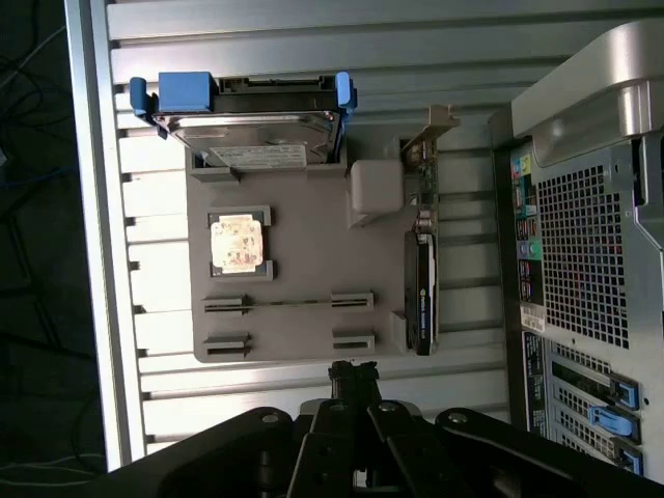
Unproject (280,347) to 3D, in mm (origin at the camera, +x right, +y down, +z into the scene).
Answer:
(-45, 83, 366)

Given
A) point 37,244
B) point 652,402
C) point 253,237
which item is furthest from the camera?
point 37,244

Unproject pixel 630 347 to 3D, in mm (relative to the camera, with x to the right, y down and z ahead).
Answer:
(173, 54, 233)

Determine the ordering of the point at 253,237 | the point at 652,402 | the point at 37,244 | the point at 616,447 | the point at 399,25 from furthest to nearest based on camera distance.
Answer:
the point at 37,244
the point at 399,25
the point at 253,237
the point at 616,447
the point at 652,402

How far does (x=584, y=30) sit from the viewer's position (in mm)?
376

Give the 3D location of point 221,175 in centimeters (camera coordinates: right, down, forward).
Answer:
(-9.0, -6.4, 33.4)

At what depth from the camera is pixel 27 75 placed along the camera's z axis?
1.176 meters

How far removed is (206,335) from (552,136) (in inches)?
12.69

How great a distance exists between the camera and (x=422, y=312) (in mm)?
295

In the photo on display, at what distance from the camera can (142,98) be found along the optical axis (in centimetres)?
20.5

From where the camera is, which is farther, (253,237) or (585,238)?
(253,237)

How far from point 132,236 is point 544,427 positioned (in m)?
0.409

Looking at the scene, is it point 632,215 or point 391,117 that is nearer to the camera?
point 632,215

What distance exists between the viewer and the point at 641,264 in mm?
220

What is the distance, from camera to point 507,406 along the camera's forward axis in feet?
1.238

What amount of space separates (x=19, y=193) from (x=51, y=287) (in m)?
0.289

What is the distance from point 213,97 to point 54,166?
3.996 feet

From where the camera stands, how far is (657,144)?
222 mm

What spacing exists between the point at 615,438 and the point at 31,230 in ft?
4.603

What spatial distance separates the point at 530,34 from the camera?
0.375 m

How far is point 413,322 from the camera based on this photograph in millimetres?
309

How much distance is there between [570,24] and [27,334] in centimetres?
144.5

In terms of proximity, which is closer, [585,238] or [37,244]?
[585,238]
